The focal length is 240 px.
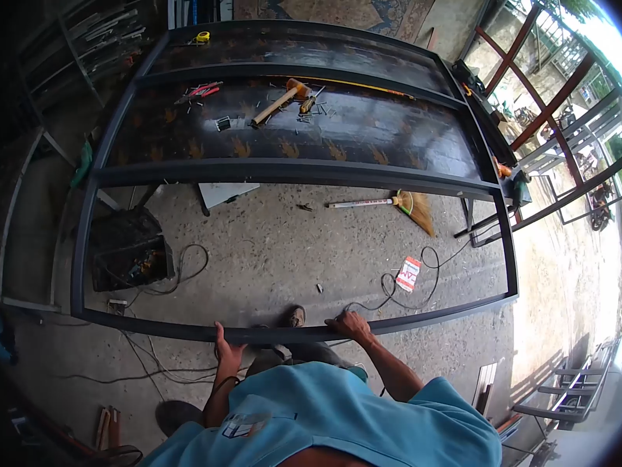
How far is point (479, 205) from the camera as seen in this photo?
180.3 centimetres

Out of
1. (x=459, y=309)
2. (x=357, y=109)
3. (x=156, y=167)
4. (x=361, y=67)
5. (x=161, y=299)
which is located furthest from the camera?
(x=161, y=299)

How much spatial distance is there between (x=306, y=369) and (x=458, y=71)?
1.91 meters

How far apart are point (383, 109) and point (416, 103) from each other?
238 mm

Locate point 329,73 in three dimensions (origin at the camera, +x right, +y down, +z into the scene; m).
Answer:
(0.090, -0.753, 0.941)

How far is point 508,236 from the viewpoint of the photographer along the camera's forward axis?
0.81 metres

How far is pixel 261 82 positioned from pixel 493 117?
4.349 ft

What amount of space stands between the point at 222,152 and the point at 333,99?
0.51m

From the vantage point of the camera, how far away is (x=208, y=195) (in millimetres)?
1432

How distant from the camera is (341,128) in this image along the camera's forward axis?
0.84 metres

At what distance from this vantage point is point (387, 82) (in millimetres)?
984

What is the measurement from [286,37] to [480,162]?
1.25m

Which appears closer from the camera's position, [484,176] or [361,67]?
[484,176]

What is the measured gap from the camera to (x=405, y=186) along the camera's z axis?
0.91 m

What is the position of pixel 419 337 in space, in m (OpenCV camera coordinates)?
(0.741, 0.713, 1.398)

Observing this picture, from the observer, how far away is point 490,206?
1.80m

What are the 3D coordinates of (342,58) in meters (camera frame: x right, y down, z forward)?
(0.167, -0.926, 1.007)

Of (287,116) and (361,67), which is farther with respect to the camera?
(361,67)

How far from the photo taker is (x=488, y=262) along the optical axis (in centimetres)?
166.6

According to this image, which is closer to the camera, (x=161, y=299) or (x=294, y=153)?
(x=294, y=153)

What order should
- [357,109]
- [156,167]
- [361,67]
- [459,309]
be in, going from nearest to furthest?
1. [156,167]
2. [459,309]
3. [357,109]
4. [361,67]

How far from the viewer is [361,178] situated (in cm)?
84.2

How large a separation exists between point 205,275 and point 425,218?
1562 mm
